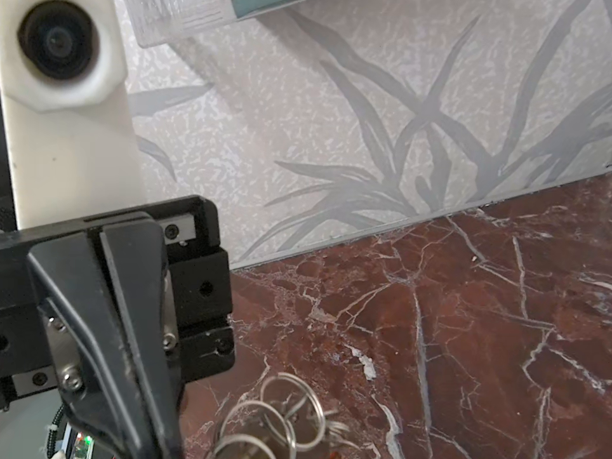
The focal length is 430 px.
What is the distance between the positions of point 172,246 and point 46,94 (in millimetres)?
71

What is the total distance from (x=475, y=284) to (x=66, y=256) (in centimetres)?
55.4

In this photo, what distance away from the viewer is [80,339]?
102 millimetres

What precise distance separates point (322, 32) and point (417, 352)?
15.95 inches

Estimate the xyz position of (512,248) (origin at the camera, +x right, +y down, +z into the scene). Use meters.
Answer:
(0.247, 0.028, 0.648)

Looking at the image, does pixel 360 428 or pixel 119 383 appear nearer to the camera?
pixel 119 383

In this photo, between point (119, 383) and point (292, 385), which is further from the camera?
point (292, 385)

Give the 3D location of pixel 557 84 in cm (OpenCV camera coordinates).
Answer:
(33.2, -18.5, 75.8)

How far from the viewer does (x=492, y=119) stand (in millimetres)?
762

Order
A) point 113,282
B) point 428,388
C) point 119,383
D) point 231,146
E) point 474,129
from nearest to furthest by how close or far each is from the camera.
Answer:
point 119,383 → point 113,282 → point 428,388 → point 231,146 → point 474,129

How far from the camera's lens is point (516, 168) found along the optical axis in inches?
32.06

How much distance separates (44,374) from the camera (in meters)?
0.145

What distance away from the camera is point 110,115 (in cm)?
14.1

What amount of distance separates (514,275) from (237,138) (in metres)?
0.398

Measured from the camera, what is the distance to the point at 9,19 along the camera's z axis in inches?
4.16

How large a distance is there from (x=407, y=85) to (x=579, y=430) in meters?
0.448

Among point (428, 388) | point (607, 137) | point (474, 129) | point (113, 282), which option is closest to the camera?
point (113, 282)

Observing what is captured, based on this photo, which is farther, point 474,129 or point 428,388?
point 474,129

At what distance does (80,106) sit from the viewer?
12.9 centimetres

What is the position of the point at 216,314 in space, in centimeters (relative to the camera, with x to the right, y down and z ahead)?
(-3.8, 3.4, 17.7)

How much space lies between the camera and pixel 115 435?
4.02 inches

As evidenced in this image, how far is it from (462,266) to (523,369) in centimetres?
15.7

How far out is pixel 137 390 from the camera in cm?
9.1
